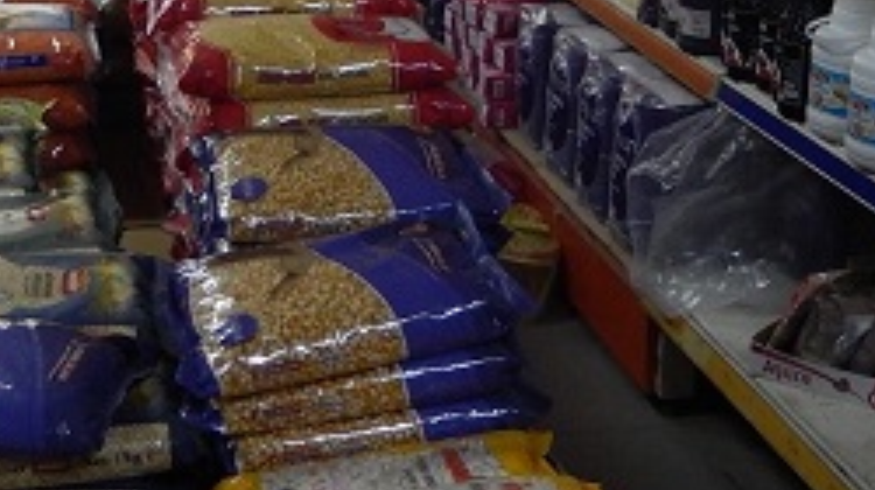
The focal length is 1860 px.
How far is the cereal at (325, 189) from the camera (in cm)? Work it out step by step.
Edge pixels: (181, 201), (493, 177)
True size ≈ 38.6 cm
Size in the image = sqrt((493 - 181)^2 + (201 - 177)^2) = 313 px
Distance from the camera = focal length * true size / size in the image = 1860 * 38.6 / 313 = 229.4 cm
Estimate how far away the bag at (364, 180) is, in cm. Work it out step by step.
Edge pixels: (182, 209), (499, 184)
True size ≈ 39.3 cm
Size in the image = sqrt((499 - 182)^2 + (209 - 184)^2) = 318 px
Distance from the camera = focal length * true size / size in the image = 1860 * 39.3 / 318 = 229.9 cm
